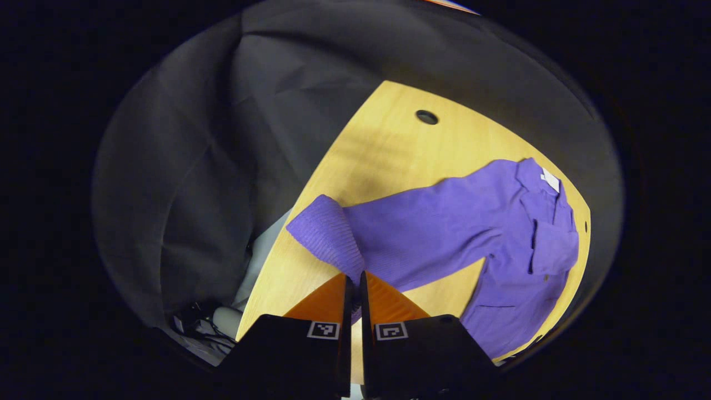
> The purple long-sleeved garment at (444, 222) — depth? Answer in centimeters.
~25.4 cm
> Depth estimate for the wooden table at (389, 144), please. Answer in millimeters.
~318 mm
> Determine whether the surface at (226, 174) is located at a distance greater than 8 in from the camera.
Yes
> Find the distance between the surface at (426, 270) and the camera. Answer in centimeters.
~22.5 cm
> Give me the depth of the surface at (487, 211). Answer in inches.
~9.9 in
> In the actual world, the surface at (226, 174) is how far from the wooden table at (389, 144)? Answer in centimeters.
~55.3 cm
